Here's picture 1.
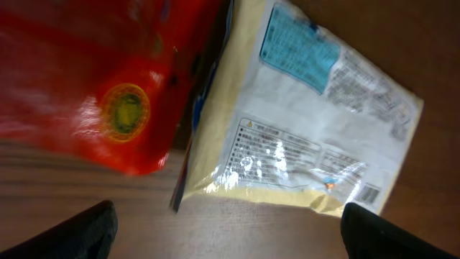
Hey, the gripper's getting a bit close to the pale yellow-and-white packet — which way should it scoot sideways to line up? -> right
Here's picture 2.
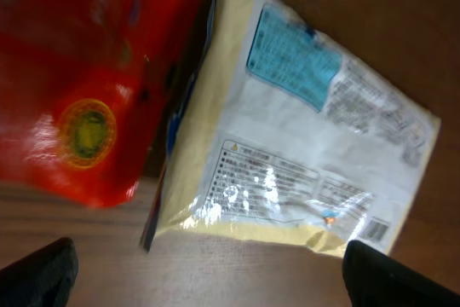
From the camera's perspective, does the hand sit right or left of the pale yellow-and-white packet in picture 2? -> left
